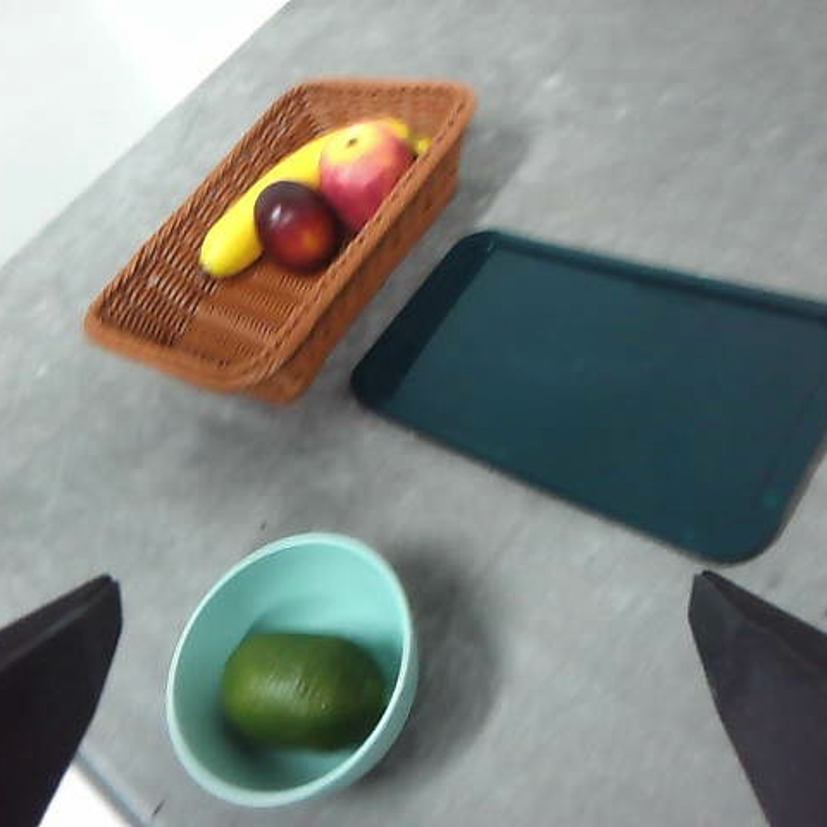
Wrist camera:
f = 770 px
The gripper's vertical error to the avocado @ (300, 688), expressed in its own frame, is 16.5 cm down.
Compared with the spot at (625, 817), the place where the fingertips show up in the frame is higher.
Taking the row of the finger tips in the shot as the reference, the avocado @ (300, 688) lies below it.
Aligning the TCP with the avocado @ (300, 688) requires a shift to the left.
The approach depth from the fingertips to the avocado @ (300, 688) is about 17.1 cm.
